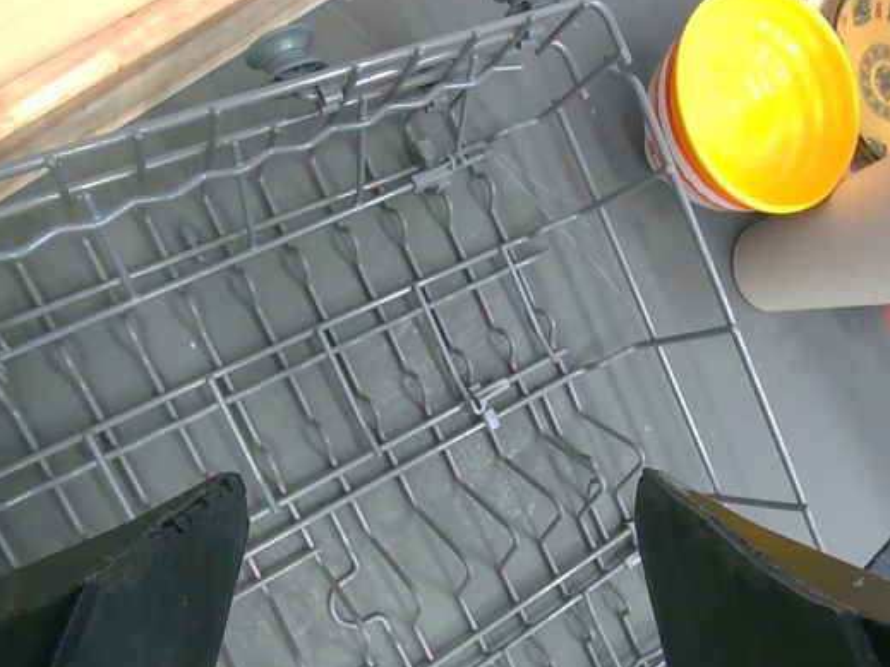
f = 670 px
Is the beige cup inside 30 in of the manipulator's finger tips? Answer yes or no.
yes
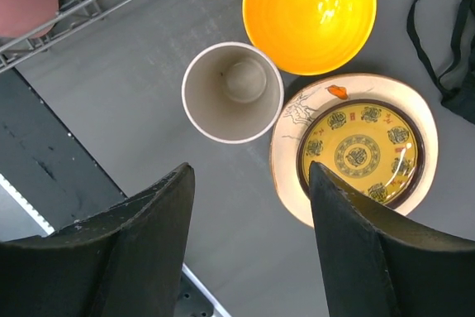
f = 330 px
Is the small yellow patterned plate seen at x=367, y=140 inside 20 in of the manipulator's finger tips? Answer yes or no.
yes
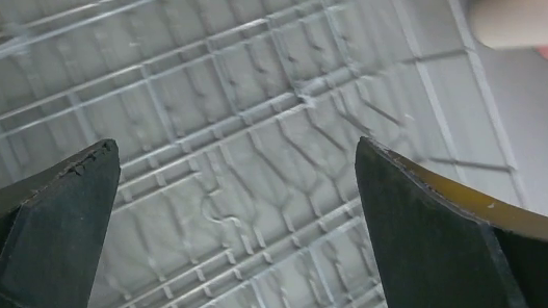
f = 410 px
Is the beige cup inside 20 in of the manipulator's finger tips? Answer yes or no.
yes
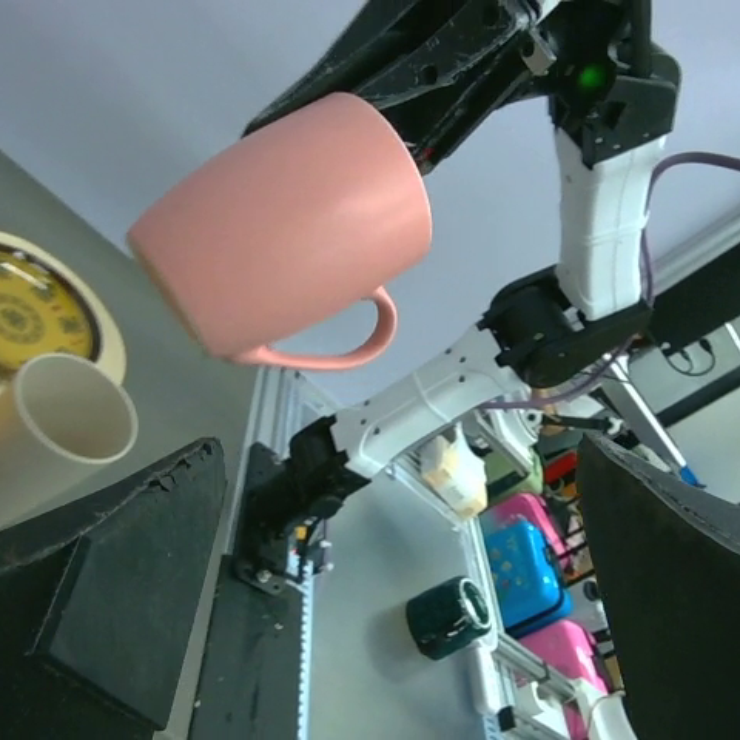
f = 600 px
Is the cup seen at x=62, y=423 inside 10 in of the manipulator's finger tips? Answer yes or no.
no
